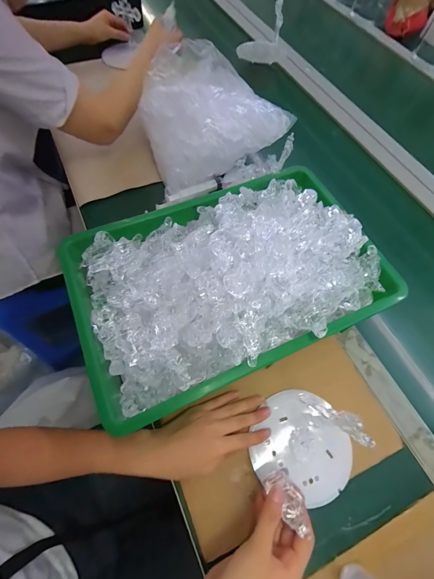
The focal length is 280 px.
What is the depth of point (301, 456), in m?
0.357
